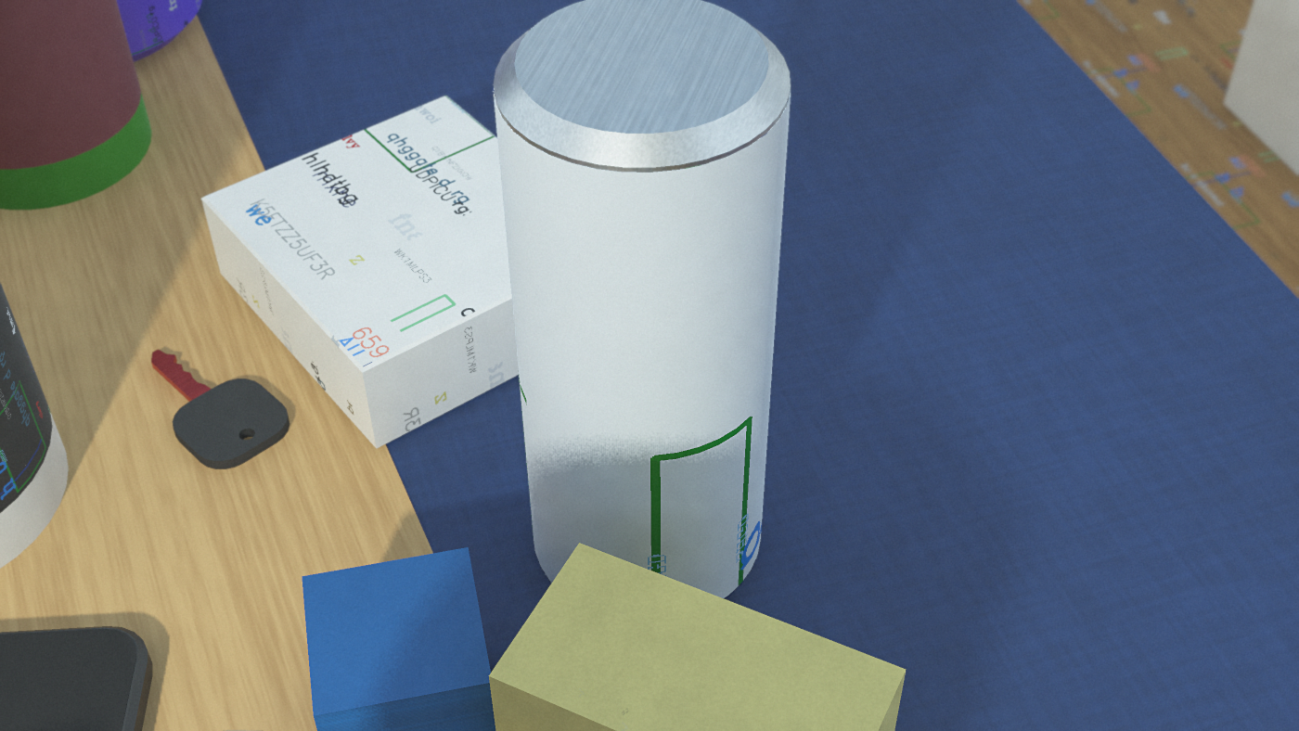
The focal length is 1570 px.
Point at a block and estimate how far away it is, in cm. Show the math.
Location: (398, 647)
Endpoints: (308, 653), (483, 638)
Span in the image = sqrt((483 - 308)**2 + (653 - 638)**2) = 176 px
True span ~ 3.4 cm
Depth = focal length * true span / span in the image = 1570 * 3.4 / 176 = 30.3 cm
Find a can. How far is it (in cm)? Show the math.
Location: (645, 278)
Endpoints: (511, 286), (775, 303)
Span in the image = sqrt((775 - 511)**2 + (303 - 286)**2) = 265 px
True span ~ 5.1 cm
Depth = focal length * true span / span in the image = 1570 * 5.1 / 265 = 30.2 cm
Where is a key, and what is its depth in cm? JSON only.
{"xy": [223, 416], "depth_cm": 39.7}
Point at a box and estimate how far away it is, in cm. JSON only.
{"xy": [381, 265], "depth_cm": 40.1}
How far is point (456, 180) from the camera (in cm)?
42.6
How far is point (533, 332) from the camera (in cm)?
30.3
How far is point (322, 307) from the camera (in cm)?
38.9
